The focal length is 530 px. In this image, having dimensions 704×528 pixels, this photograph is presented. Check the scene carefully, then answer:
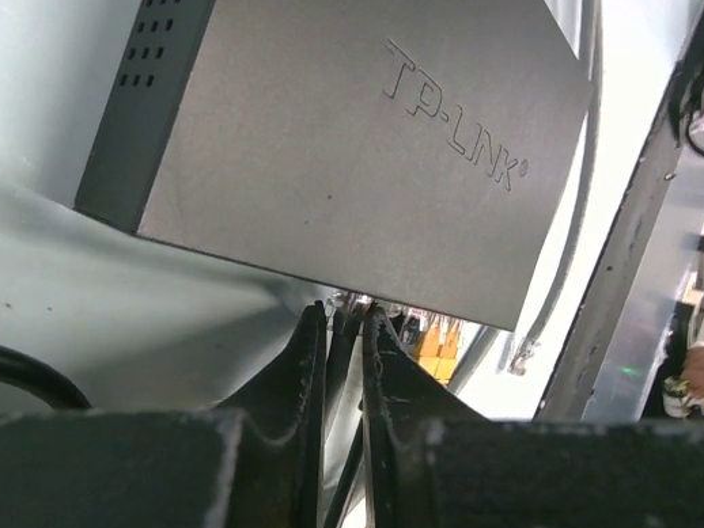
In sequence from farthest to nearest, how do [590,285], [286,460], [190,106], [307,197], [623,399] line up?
[623,399] > [590,285] > [307,197] > [190,106] > [286,460]

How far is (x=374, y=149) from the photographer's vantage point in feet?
0.397

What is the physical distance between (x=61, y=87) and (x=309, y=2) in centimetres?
4.7

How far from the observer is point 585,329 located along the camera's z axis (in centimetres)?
41.5

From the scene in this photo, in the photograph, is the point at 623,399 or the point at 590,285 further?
the point at 623,399

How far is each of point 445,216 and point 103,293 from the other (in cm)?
9.0

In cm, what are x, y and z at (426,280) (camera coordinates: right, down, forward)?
(2.1, 0.5, 15.2)

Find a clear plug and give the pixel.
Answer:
(348, 308)

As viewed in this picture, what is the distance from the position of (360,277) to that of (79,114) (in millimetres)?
69

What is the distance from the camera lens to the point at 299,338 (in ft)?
0.390

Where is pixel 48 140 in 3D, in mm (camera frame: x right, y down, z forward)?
(-54, -22, 94)

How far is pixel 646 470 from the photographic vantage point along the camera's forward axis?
0.033 meters

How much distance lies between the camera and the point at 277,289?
14.7 cm

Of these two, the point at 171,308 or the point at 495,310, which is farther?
the point at 495,310

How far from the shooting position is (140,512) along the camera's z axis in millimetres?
32

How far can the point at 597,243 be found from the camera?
38.9 cm

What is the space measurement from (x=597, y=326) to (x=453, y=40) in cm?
37.0

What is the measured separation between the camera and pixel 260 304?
143mm
